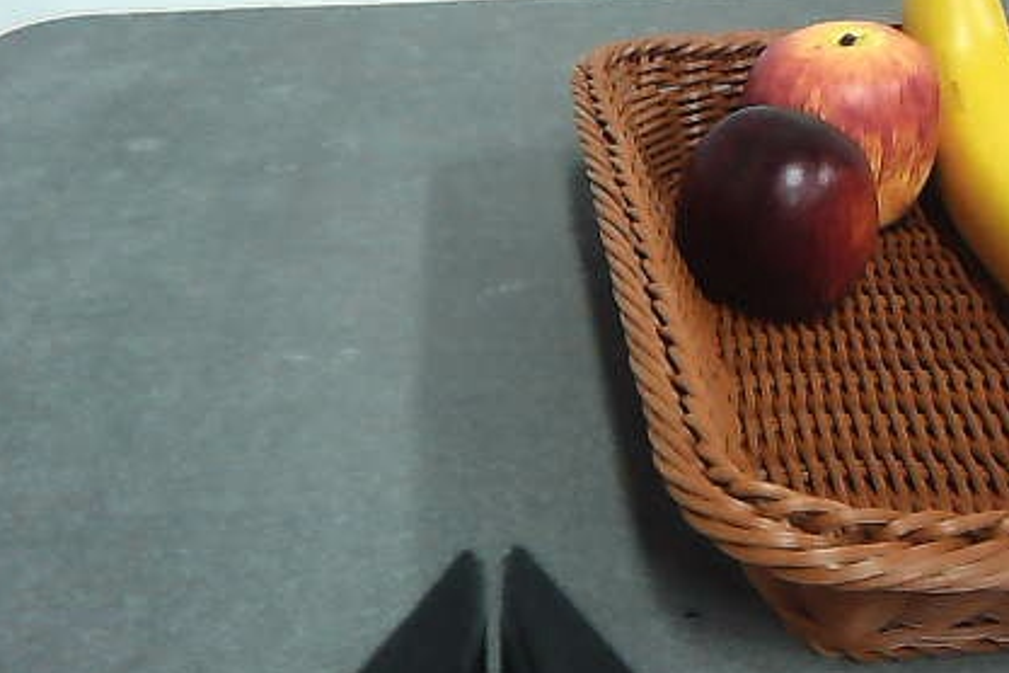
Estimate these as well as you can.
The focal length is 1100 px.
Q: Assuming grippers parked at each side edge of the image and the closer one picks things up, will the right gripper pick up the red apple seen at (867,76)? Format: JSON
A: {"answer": "yes"}
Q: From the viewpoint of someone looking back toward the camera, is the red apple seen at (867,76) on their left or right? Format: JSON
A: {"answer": "left"}
